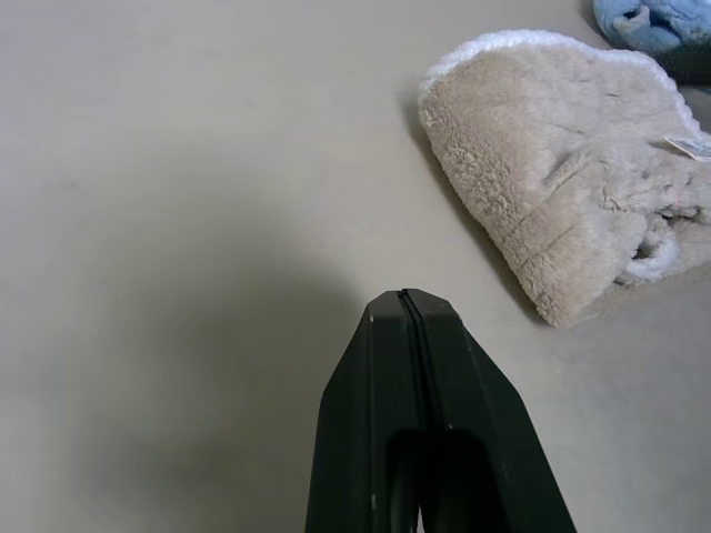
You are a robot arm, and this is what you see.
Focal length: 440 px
how far between the towel at pixel (554,167) and the surface at (592,287)
Report lengths in inches. Tell me briefly. ~1.6 inches
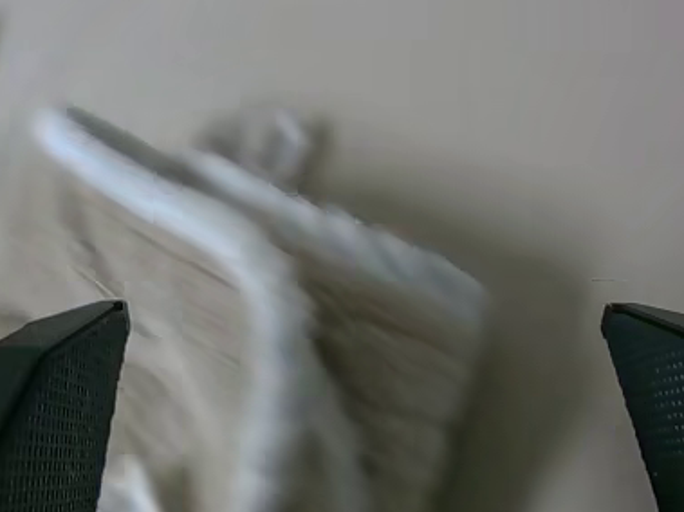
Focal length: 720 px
how far between the surface at (107,401) and the surface at (450,374)
Report lengths in inches. Tell me briefly. ~2.1 inches
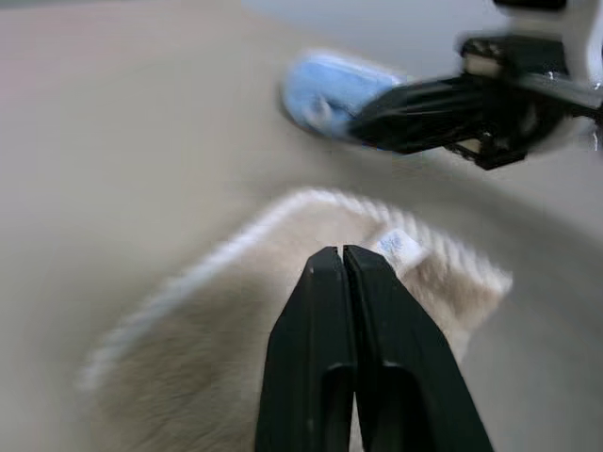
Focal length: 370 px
how far between the surface at (464,144) and the surface at (287,320)
Report lengths in inches. Tell me briefly. ~6.7 inches
